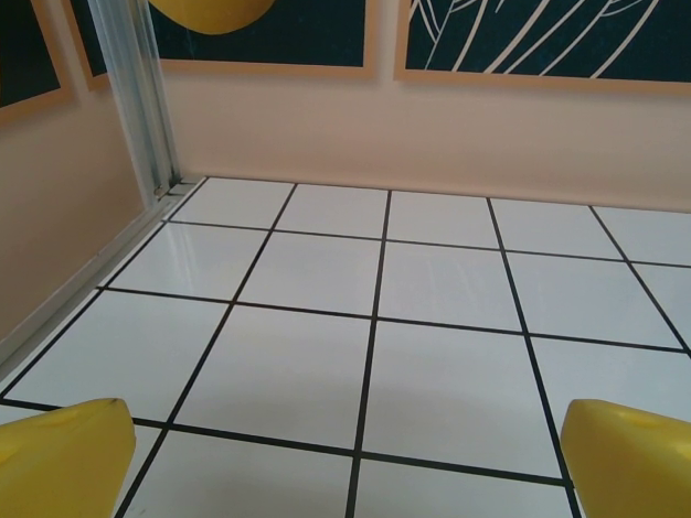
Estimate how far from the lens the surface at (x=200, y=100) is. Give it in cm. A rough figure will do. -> 48
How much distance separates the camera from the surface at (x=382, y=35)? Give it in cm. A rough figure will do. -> 42
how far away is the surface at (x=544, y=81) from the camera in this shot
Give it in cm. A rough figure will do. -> 42
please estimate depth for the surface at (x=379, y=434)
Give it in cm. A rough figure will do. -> 22
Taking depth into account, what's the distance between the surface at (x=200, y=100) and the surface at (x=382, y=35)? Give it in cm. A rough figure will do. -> 21
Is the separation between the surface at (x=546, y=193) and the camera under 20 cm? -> no
